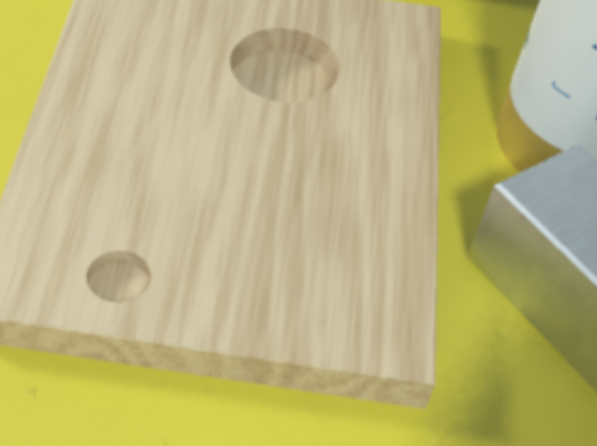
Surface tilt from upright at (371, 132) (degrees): 90°
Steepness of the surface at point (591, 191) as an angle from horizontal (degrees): 0°
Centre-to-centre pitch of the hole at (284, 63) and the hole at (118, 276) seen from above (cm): 8.3 cm
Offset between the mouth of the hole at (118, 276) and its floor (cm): 0.5 cm
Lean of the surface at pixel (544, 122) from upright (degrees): 0°
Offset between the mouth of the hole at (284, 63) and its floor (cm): 0.9 cm
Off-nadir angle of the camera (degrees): 40°
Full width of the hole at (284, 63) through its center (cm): 3.0 cm
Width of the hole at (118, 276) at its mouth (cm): 1.5 cm
